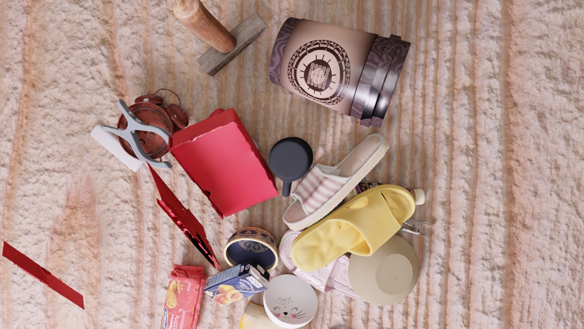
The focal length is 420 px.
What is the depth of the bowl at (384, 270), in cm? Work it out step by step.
Endpoints: (394, 235), (393, 304)
Real span ≈ 13.9 cm
Apparent span = sqrt((394 - 393)^2 + (304 - 235)^2) = 69 px
Distance from the camera = focal length * real span / apparent span = 420 * 13.9 / 69 = 84.6 cm
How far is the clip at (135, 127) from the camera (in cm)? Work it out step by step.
Endpoints: (102, 125), (164, 168)
Real span ≈ 14.9 cm
Apparent span = sqrt((164 - 102)^2 + (168 - 125)^2) = 75 px
Distance from the camera = focal length * real span / apparent span = 420 * 14.9 / 75 = 83.4 cm
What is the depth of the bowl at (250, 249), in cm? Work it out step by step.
Endpoints: (223, 250), (277, 250)
Real span ≈ 11.4 cm
Apparent span = 277 - 223 = 54 px
Distance from the camera = focal length * real span / apparent span = 420 * 11.4 / 54 = 88.7 cm
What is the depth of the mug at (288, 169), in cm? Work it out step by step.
Endpoints: (288, 137), (288, 196)
Real span ≈ 11.9 cm
Apparent span = 196 - 137 = 59 px
Distance from the camera = focal length * real span / apparent span = 420 * 11.9 / 59 = 84.7 cm
